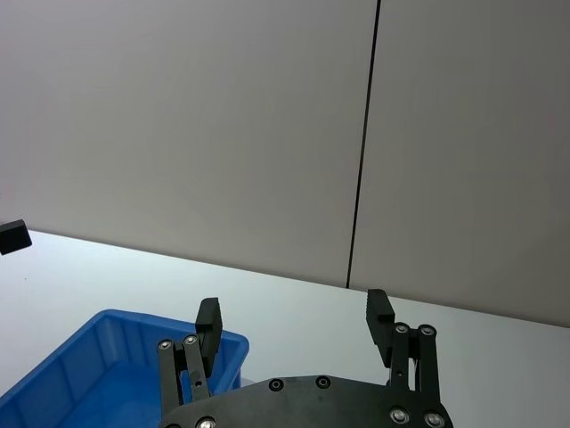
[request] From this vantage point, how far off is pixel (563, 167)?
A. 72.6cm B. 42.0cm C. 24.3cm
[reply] B. 42.0cm
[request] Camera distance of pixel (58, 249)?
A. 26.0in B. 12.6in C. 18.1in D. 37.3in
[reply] A. 26.0in
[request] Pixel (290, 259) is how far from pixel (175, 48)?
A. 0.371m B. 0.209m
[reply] A. 0.371m
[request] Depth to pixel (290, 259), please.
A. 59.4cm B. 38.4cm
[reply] A. 59.4cm
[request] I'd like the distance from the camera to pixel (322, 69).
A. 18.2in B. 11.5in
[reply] A. 18.2in
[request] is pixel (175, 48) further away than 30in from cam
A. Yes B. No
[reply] B. No
